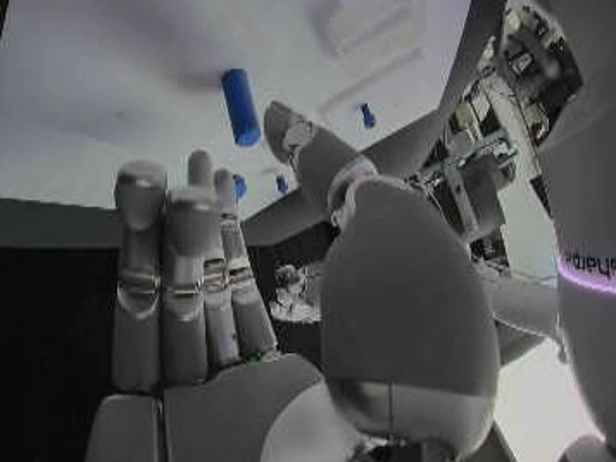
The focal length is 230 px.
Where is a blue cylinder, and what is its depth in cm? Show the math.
Position in the image: (235, 81)
Edge pixels: (231, 69), (250, 145)
Span in pixels = √((250 − 231)² + (145 − 69)²) = 78 px
Actual span ≈ 4.1 cm
Distance from the camera = focal length × actual span / span in pixels = 230 × 4.1 / 78 = 12.1 cm
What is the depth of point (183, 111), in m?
0.149
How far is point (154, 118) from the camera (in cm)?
14.1
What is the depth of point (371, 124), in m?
0.217
